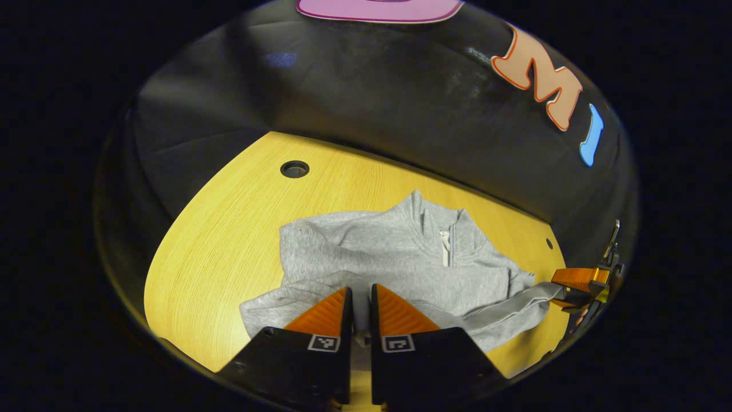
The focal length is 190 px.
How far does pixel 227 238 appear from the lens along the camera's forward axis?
7.06 inches

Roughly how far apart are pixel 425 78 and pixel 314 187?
0.280 meters

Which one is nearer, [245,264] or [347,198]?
[245,264]

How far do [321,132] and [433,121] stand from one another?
0.219 meters

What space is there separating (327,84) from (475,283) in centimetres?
42.4

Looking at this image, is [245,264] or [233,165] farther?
[233,165]

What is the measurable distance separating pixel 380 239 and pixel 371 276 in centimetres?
6.2

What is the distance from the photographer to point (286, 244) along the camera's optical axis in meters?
0.178

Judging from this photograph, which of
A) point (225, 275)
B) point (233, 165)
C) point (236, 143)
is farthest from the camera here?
point (236, 143)

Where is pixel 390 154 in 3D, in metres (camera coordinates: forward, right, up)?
(0.367, 0.051, 0.131)

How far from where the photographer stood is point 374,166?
1.198 ft

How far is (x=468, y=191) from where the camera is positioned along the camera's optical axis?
412 millimetres

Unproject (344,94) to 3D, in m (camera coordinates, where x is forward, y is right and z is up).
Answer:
(0.254, -0.036, 0.221)

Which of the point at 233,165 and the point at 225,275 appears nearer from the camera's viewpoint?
the point at 225,275

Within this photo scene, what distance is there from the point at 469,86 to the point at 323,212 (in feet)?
1.144

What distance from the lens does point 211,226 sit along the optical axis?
18.0cm

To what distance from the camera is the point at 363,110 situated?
280mm

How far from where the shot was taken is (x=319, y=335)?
6.7cm

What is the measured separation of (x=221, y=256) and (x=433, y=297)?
260 millimetres

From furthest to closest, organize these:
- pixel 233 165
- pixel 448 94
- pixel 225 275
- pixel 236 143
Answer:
1. pixel 236 143
2. pixel 233 165
3. pixel 448 94
4. pixel 225 275

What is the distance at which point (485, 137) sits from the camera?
0.946ft

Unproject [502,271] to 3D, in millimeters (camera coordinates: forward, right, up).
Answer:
(229, 231, -120)

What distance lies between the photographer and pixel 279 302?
0.436 feet
